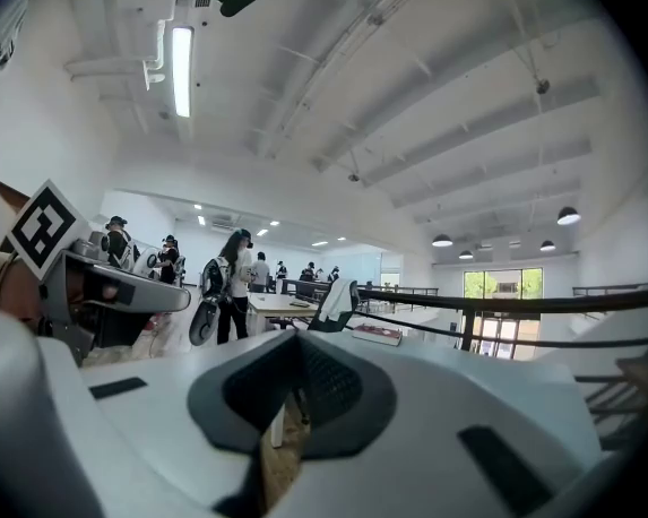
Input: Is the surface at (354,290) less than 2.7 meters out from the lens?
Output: Yes
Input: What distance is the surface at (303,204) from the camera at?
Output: ~3.60 meters
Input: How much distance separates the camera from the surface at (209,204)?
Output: ~2.51 meters
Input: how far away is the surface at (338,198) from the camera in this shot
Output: ~4.16 meters
